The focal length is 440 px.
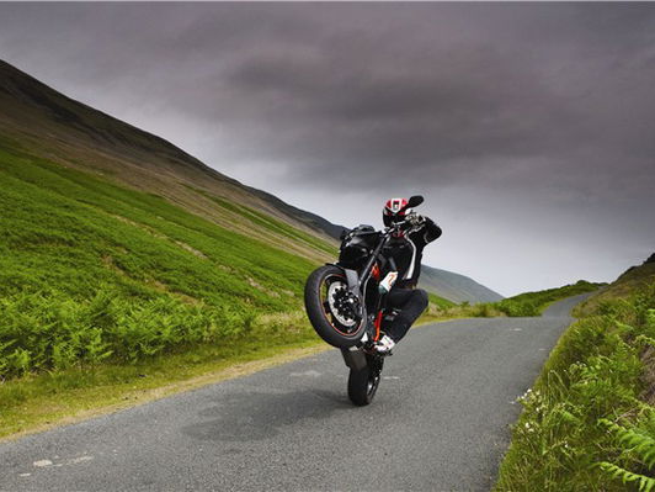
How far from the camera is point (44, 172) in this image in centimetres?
6506

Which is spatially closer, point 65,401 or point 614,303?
point 65,401

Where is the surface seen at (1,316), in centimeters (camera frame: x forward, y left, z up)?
(948, 696, -150)

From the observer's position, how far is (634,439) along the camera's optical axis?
9.75ft

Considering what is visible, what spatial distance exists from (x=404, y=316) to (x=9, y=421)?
639 centimetres

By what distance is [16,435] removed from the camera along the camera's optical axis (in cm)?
605

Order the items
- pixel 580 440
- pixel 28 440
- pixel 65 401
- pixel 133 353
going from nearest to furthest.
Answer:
pixel 580 440, pixel 28 440, pixel 65 401, pixel 133 353

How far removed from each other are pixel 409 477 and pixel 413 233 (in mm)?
3891

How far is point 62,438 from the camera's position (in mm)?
5862

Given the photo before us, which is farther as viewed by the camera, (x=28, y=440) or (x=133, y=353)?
(x=133, y=353)

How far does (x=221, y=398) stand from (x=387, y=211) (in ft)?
14.3

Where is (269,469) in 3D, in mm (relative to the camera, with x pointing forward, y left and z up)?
(5015, 661, -2519)

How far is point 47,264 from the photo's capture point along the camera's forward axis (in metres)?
31.2

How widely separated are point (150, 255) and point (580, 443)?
136 ft

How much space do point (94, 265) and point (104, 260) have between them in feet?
7.01

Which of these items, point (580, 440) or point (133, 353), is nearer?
point (580, 440)

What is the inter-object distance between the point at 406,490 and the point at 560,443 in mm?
1623

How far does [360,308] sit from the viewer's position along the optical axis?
6468 millimetres

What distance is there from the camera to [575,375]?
836 cm

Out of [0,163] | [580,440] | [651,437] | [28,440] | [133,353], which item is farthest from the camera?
[0,163]

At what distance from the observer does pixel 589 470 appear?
418 centimetres

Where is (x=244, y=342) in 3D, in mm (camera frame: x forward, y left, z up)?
(14280, 2674, -3094)

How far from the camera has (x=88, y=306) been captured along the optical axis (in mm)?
11554
